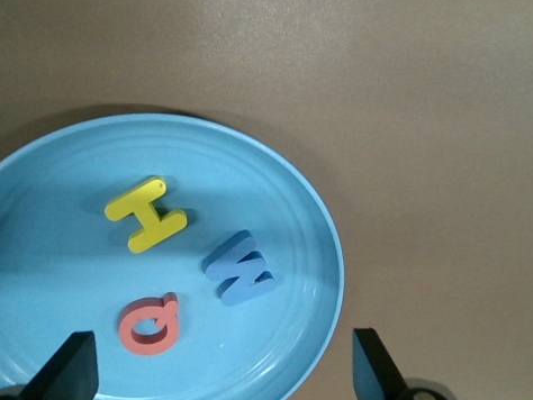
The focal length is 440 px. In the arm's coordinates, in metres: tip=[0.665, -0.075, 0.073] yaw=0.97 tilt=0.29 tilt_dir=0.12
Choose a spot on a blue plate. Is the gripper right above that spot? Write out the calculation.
Blue plate: pixel (30, 267)
Spot straight below the gripper: (205, 244)
Error right in the picture ~ -0.087 m
Error up in the picture ~ -0.002 m
Picture right, in the arm's axes = (cos(yaw), sin(yaw)) = (cos(0.97), sin(0.97)) = (0.565, 0.825)
Picture up, in the arm's axes = (-sin(yaw), cos(yaw)) = (-0.825, 0.565)
Move = error right * picture right + error up * picture up = -0.087 * (0.565, 0.825) + (-0.002) * (-0.825, 0.565) = (-0.048, -0.073) m
New position = tip + move = (0.665, -0.075) + (-0.048, -0.073) = (0.617, -0.148) m
Length of the move = sqrt((-0.048)**2 + (-0.073)**2) = 0.087 m
Lined up (within 0.02 m)? 0.087 >= 0.02, so no
